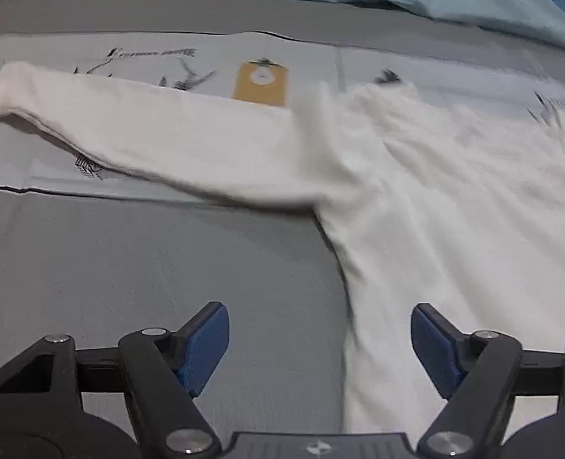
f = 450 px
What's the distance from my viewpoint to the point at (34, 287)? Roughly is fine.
Maybe 31 cm.

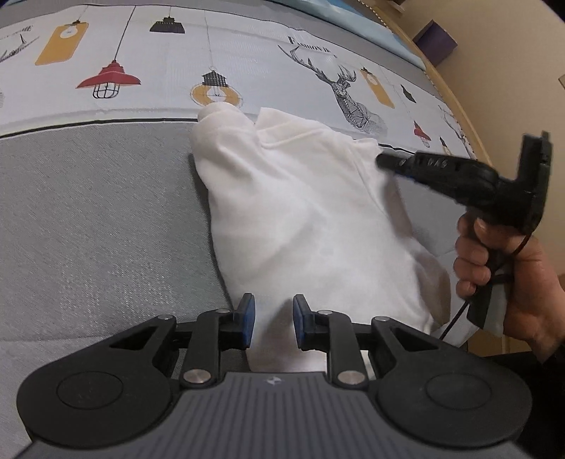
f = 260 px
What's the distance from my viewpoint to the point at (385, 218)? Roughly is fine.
Maybe 26 cm.

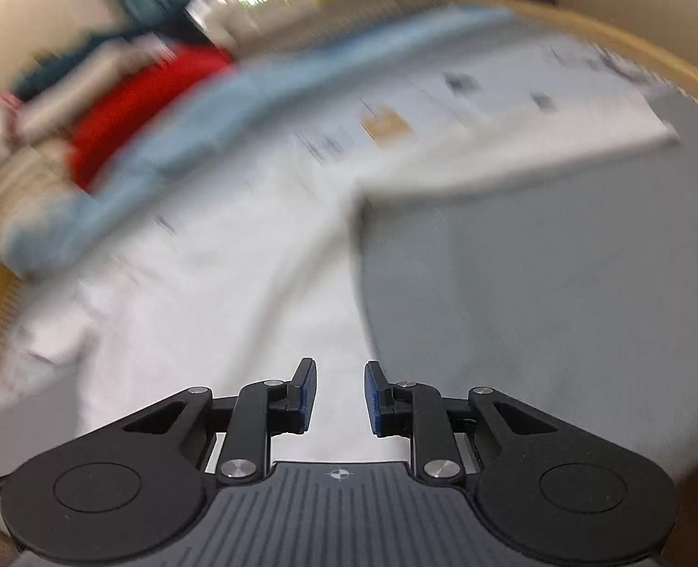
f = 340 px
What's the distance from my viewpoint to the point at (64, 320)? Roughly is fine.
Maybe 58 cm.

